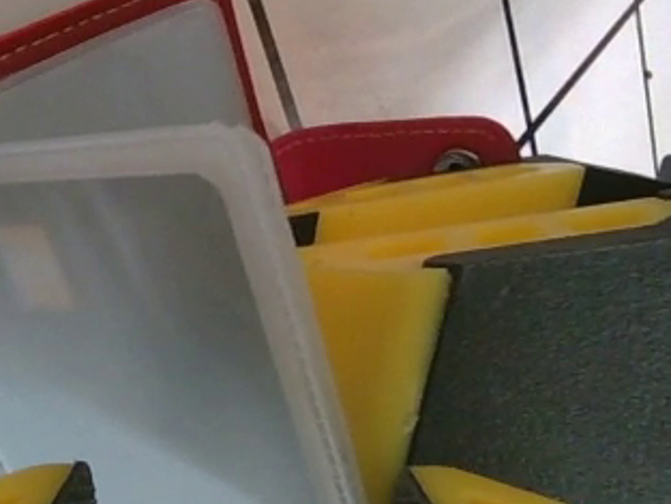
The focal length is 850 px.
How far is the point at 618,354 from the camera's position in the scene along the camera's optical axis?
0.095m

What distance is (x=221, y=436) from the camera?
92mm

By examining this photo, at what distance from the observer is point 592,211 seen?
11.5 centimetres

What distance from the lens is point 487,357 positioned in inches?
3.69

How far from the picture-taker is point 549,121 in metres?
0.285

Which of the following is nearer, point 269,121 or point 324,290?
point 324,290

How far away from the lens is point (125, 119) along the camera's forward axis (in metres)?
0.145

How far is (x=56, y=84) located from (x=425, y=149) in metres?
0.082

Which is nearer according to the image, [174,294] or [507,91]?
[174,294]

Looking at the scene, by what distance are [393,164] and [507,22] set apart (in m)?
0.091

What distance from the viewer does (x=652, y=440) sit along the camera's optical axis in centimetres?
9.8

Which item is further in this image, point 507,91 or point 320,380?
point 507,91

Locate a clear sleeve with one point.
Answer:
(129, 384)

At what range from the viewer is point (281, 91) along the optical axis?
177 mm

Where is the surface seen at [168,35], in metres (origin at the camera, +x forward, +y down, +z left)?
(0.150, -0.039, 0.030)

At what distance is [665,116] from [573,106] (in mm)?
100

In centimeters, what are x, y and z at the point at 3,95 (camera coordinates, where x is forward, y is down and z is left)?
(12.5, -2.4, 5.1)
